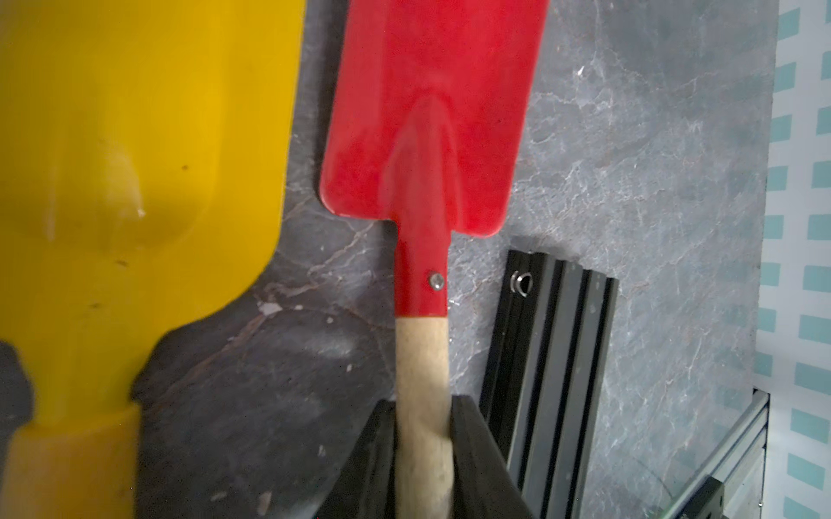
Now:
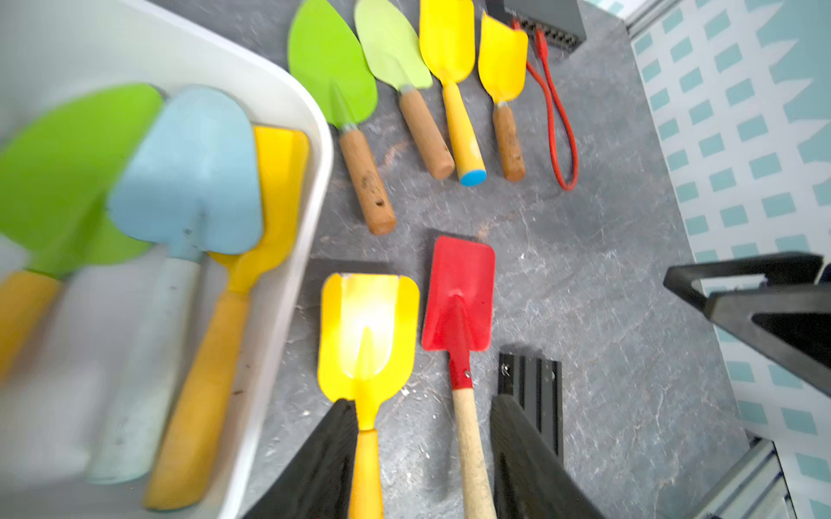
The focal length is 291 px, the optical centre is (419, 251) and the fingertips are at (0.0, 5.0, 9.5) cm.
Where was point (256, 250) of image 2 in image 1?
out of view
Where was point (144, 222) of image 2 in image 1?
out of view
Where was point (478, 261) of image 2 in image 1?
[499, 15]
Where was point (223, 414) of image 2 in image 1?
out of view
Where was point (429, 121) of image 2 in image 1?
out of view
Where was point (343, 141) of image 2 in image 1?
out of view
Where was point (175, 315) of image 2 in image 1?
out of view
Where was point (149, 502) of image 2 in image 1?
out of view
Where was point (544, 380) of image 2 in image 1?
[589, 310]
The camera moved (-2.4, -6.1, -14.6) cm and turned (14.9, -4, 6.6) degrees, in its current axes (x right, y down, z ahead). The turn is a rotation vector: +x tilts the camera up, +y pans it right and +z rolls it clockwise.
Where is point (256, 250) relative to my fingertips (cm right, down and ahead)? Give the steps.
In image 1: out of view, so can't triangulate
Estimated depth: about 19.1 cm
Right of the camera = (x - centre x) * depth / focal length = (256 - 419) * 19.1 / 291 = -10.7 cm
Down from the camera = (y - centre y) * depth / focal length = (250 - 251) * 19.1 / 291 = -0.1 cm
Offset = (right, down, depth) - fingertips = (-10.7, -0.1, 19.1) - (0.0, 5.0, 9.5) = (-10.7, -5.1, 9.6) cm
Between the fingers? no
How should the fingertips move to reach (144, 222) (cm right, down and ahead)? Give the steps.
In image 1: out of view, so can't triangulate
Estimated depth: about 16.6 cm
Right of the camera: about -15.8 cm
Down from the camera: about -1.5 cm
Offset = (right, down, depth) - fingertips = (-15.8, -1.5, 16.6) - (0.0, 5.0, 9.5) = (-15.8, -6.5, 7.1) cm
Between the fingers? no
